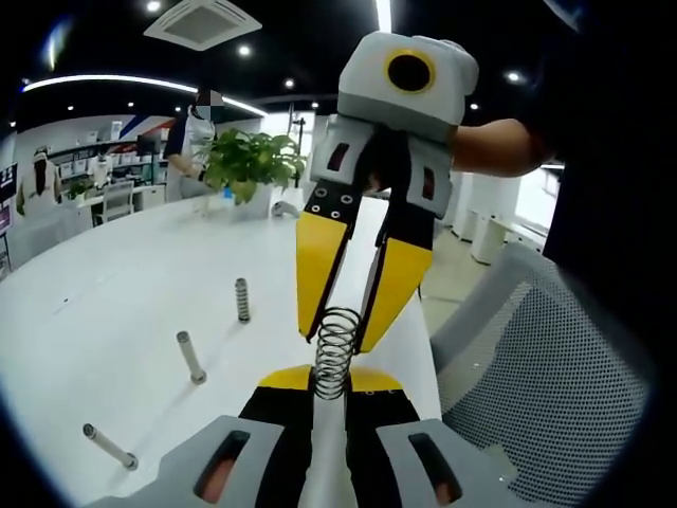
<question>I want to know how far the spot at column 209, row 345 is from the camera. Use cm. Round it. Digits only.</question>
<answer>21</answer>
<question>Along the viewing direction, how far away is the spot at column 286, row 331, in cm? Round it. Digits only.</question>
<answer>25</answer>
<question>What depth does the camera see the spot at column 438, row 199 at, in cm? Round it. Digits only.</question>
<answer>10</answer>
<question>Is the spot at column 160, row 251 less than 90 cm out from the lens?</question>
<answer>Yes</answer>
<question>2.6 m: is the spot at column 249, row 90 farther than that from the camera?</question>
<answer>Yes</answer>
